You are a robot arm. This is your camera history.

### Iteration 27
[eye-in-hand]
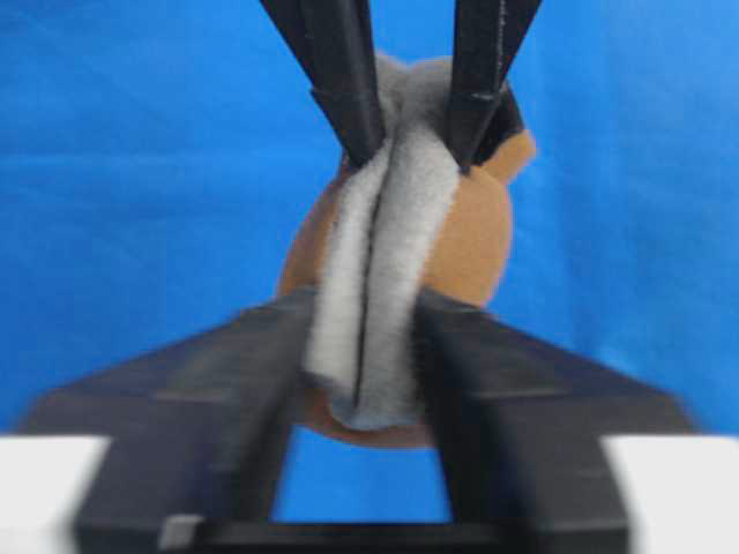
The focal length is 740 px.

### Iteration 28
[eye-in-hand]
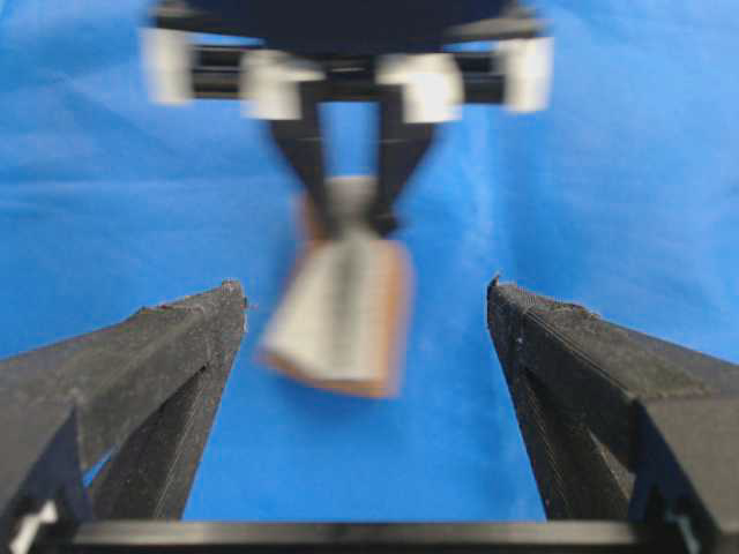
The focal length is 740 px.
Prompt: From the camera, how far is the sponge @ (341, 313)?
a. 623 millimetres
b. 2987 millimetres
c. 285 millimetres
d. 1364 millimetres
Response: c

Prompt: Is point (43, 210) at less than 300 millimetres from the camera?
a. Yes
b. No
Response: b

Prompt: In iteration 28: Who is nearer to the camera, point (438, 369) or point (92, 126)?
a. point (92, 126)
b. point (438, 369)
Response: b

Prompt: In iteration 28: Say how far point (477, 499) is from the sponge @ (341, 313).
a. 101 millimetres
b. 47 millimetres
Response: a

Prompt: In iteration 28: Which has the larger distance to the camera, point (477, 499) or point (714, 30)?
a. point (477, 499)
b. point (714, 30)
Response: b

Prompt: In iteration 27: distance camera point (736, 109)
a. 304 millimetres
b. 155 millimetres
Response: a

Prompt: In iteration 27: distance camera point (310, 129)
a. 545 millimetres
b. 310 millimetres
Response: b

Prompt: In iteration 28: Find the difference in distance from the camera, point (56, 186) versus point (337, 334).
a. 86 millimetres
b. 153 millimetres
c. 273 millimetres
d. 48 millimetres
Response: a

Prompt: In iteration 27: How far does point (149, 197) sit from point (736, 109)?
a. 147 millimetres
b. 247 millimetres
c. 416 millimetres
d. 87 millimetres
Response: b

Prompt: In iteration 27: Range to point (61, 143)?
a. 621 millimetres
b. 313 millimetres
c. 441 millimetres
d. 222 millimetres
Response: b

